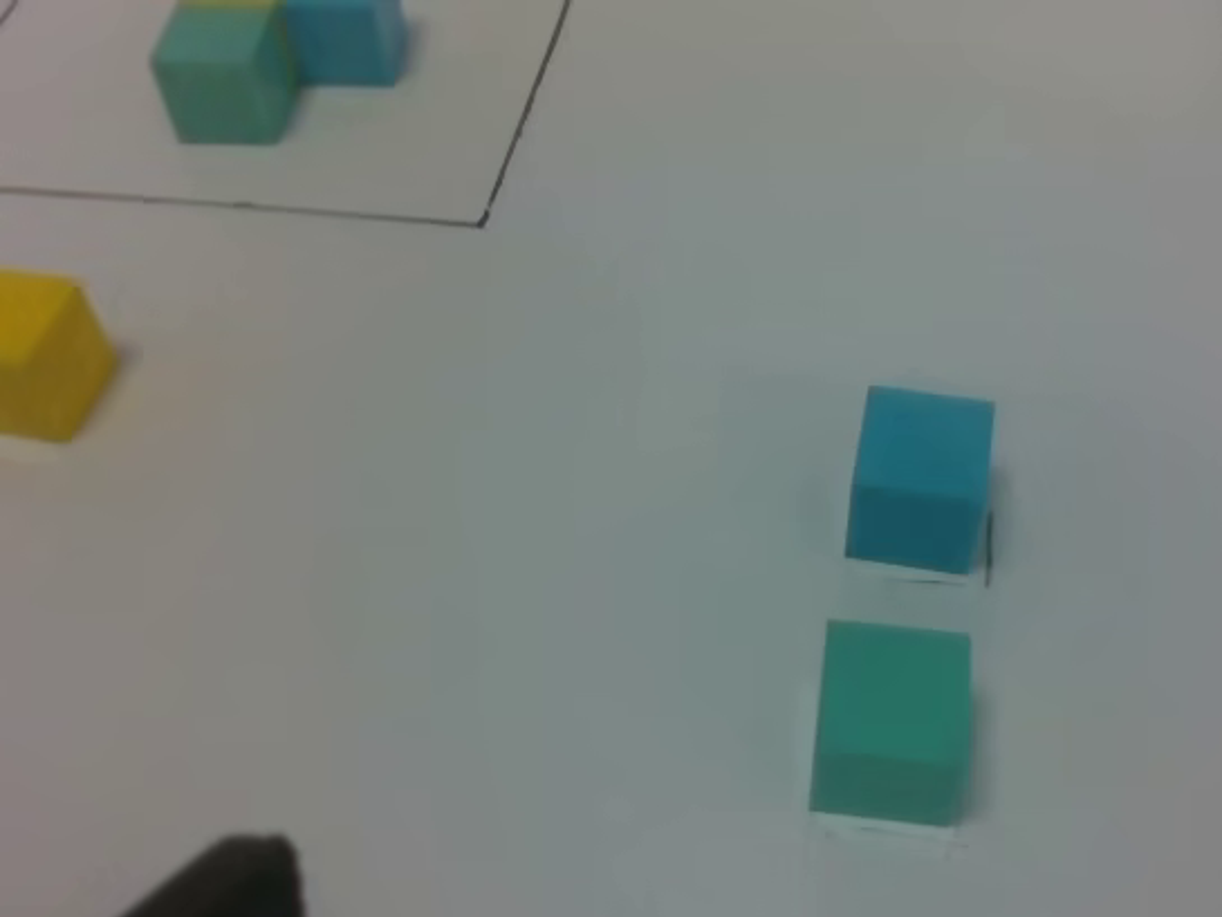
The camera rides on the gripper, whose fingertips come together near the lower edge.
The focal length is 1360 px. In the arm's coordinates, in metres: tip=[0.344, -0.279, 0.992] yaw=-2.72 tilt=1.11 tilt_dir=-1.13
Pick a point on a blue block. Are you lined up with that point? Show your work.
Blue block: at (920, 469)
Spot straight below the gripper: below the image
Offset right in the image ≈ 0.060 m
Offset up in the image ≈ 0.229 m
Image right, in the arm's axes = (cos(yaw), sin(yaw)) = (cos(-2.72), sin(-2.72)) = (-0.912, -0.409)
Image up, in the arm's axes = (-sin(yaw), cos(yaw)) = (0.409, -0.912)
Move = offset right × image right + offset up × image up = 0.060 × (-0.912, -0.409) + 0.229 × (0.409, -0.912) = (0.039, -0.233) m
Target = tip + move = (0.344, -0.279) + (0.039, -0.233) = (0.383, -0.512) m
Length of the move = √(0.039² + (-0.233)²) = 0.236 m
Lined up (within 0.02 m)? 0.236 ≥ 0.02, so no
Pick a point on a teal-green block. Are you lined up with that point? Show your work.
Teal-green block: at (895, 720)
Spot straight below the gripper: below the image
Offset right in the image ≈ 0.044 m
Offset up in the image ≈ 0.144 m
Image right, in the arm's axes = (cos(yaw), sin(yaw)) = (cos(-2.72), sin(-2.72)) = (-0.912, -0.409)
Image up, in the arm's axes = (-sin(yaw), cos(yaw)) = (0.409, -0.912)
Move = offset right × image right + offset up × image up = 0.044 × (-0.912, -0.409) + 0.144 × (0.409, -0.912) = (0.019, -0.149) m
Target = tip + move = (0.344, -0.279) + (0.019, -0.149) = (0.363, -0.428) m
Length of the move = √(0.019² + (-0.149)²) = 0.150 m
Lined up (within 0.02 m)? 0.150 ≥ 0.02, so no
